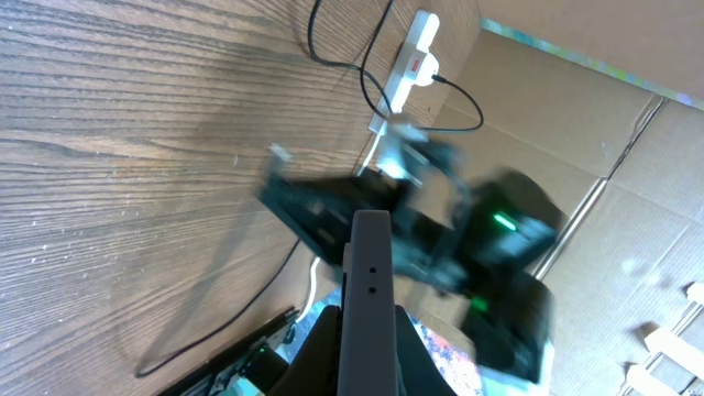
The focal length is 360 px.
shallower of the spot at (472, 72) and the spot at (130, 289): spot at (130, 289)
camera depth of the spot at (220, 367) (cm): 55.0
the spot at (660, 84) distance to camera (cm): 74.3
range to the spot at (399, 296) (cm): 108.6
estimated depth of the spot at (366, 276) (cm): 8.5
